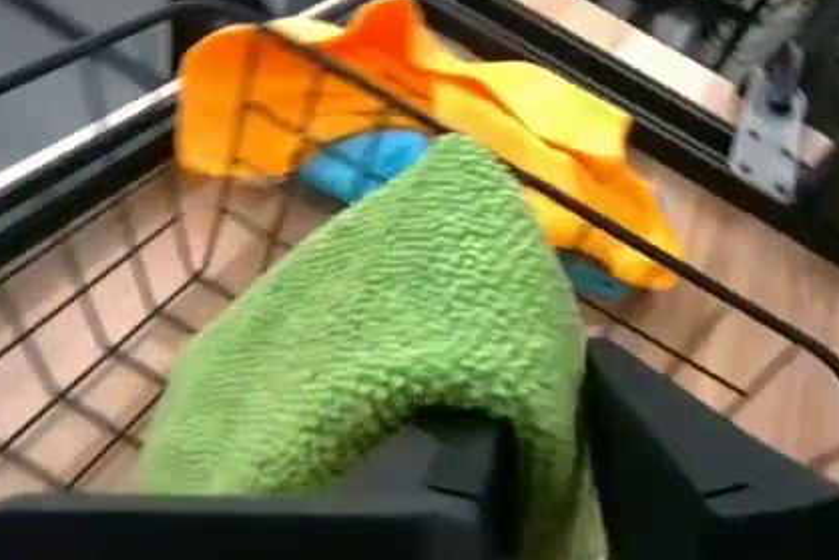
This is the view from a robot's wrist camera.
| sideways move to the green towel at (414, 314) | Left: 2.2cm |
| the basket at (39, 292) lateral side vs the fingertips | Left |
| the basket approach-axis distance ahead of gripper | 15.6cm |
| distance, fingertips to the cloth at (552, 129) | 30.8cm |
| vertical gripper jog to the green towel in wrist frame | Up: 1.5cm |
